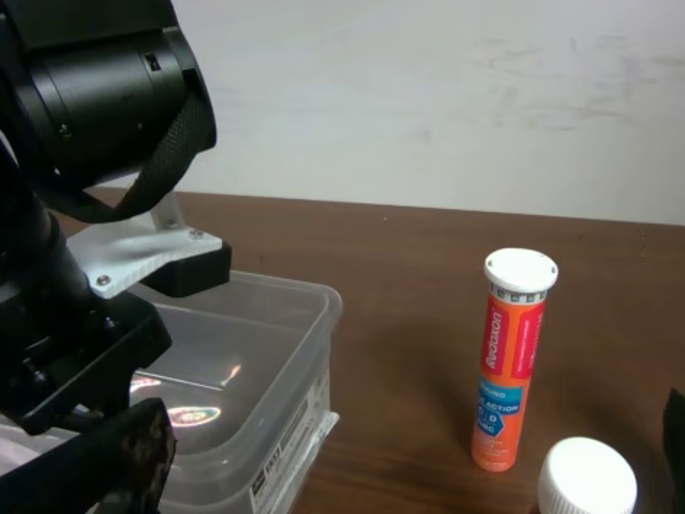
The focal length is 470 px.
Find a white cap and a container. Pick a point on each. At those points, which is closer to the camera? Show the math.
White cap: at (585, 478), depth ≈ 15.1 cm
Container: at (521, 272), depth ≈ 22.0 cm
Comparison: 15.1 < 22.0
Answer: white cap
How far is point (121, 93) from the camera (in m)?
0.166
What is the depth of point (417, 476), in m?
0.276
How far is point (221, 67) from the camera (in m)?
0.577
